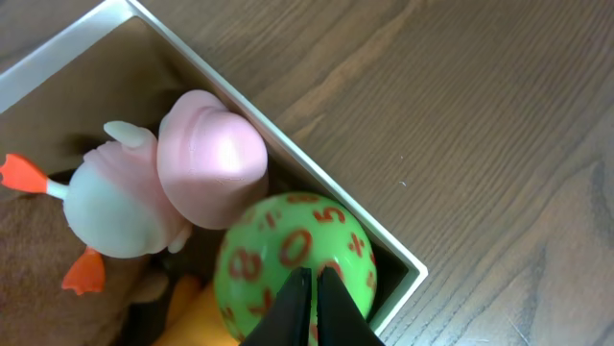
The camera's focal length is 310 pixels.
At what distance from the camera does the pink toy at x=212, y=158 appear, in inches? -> 5.2 inches
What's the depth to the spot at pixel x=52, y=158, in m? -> 0.180 metres
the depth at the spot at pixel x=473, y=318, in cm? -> 20.6 centimetres
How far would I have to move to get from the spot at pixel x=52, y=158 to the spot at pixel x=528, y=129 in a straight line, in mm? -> 326 millimetres
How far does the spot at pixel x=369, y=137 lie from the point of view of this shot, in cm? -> 23.6 centimetres
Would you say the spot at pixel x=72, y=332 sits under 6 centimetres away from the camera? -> no
